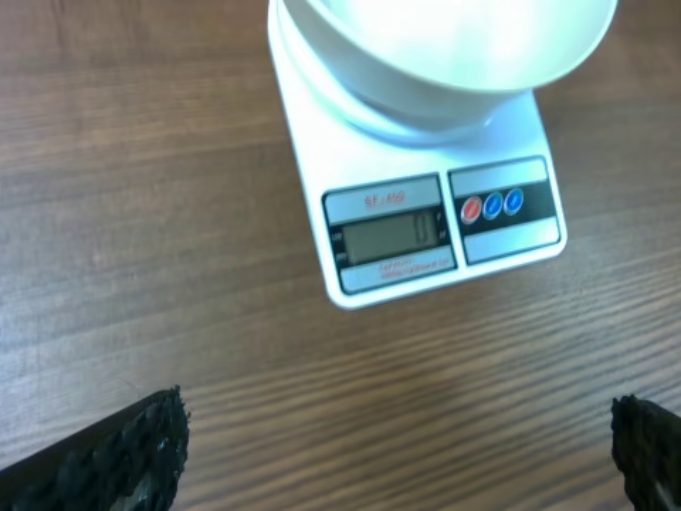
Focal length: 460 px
The image puts the scale at pixel (433, 203) at a depth of 10 in.
At full length, the display at pixel (379, 239) measures close to 2 in.
